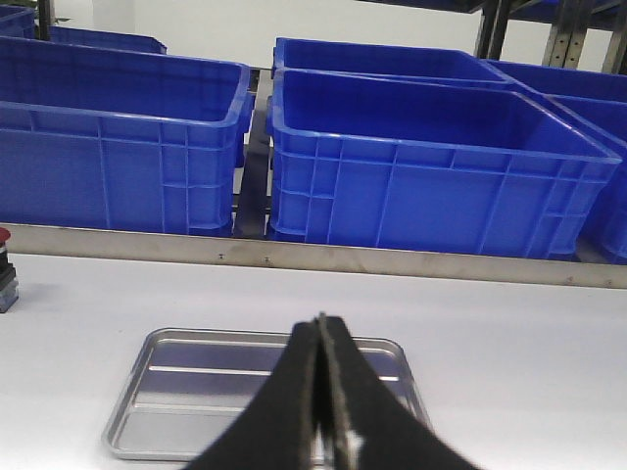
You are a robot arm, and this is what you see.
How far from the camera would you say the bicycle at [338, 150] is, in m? I can't answer that: there isn't a bicycle in the photo.
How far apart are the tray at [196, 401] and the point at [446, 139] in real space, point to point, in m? Close to 0.583 m.
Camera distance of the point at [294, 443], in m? I'd say 0.067 m.
